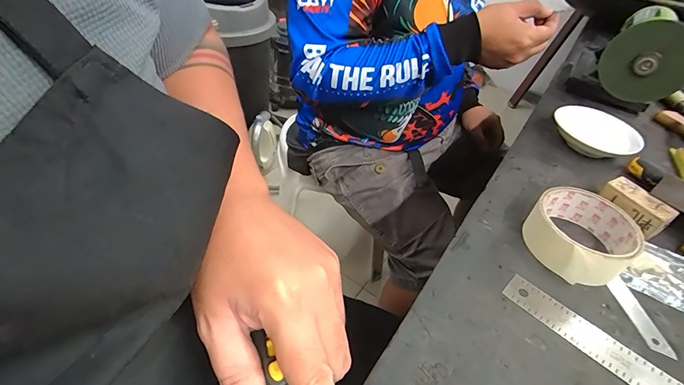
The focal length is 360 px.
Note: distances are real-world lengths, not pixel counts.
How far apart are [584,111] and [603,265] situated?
285 millimetres

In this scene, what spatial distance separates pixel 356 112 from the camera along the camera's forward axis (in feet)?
2.24

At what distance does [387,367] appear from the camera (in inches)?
9.64

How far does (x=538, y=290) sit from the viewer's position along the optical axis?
0.30 metres

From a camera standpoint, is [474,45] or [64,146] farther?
[474,45]

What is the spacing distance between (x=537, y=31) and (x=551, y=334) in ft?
1.24

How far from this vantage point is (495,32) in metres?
0.45

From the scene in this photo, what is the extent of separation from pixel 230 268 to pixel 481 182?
2.623ft

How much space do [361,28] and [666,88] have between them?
41.0 centimetres

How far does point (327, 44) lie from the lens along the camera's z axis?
502mm

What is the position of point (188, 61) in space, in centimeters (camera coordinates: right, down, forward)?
(-14.4, -12.3, 34.2)

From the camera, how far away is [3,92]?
0.15 m

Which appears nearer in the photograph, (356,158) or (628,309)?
(628,309)

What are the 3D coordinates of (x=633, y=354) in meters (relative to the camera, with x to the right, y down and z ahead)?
(0.214, 0.119, 0.265)

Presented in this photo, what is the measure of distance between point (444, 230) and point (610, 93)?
330 millimetres

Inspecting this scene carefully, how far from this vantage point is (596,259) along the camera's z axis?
28.6 cm

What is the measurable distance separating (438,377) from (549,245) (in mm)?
152

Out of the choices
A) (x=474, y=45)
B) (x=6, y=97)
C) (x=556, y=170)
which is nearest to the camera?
(x=6, y=97)

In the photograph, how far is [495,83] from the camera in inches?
89.45

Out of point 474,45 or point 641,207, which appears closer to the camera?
point 641,207

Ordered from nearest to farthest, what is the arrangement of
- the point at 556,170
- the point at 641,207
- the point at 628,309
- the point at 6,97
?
1. the point at 6,97
2. the point at 628,309
3. the point at 641,207
4. the point at 556,170

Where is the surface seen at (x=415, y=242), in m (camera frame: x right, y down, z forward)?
(0.134, 0.091, 0.665)

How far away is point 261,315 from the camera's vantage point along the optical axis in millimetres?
197
